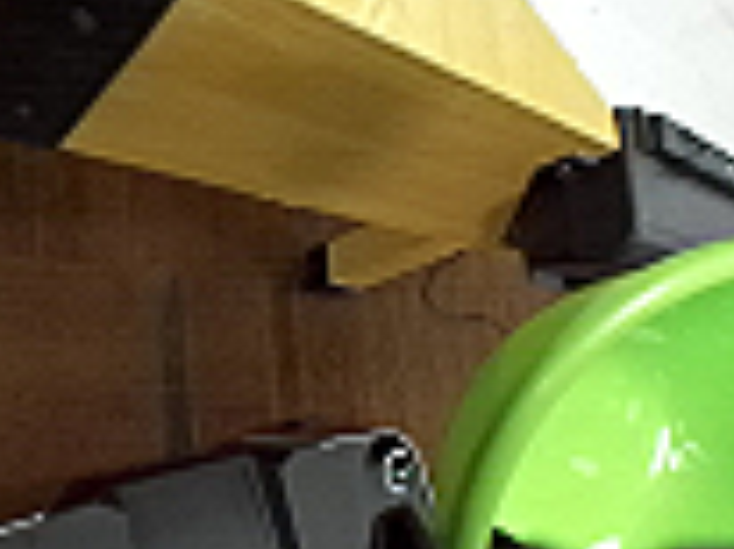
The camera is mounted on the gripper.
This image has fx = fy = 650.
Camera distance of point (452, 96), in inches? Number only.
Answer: 10.1
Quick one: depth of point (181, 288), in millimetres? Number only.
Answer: 1021
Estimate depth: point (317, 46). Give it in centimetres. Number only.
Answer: 21.8
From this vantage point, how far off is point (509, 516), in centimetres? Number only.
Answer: 17.2
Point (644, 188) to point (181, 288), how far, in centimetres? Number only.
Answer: 82.6
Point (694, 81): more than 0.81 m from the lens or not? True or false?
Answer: False.
